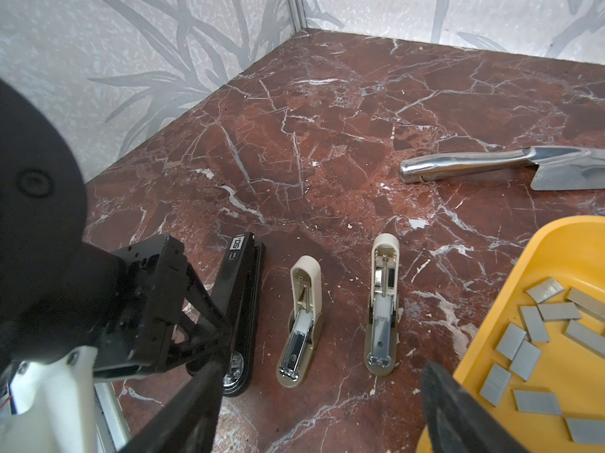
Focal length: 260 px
**Which direction along each gripper axis, and how far, to get the fingertips on the shiny metal trowel? Answer in m.**
right 0.252 / up 0.022 / forward 0.205

**Current distance from fingertips to the yellow tray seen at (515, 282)? Answer in m. Digits only.**
0.161

**what's the forward distance to the black stapler from the fingertips along the tool axis
Answer in m. Digits only.**
0.142

**To center the gripper on the black stapler, go left or right?**
left

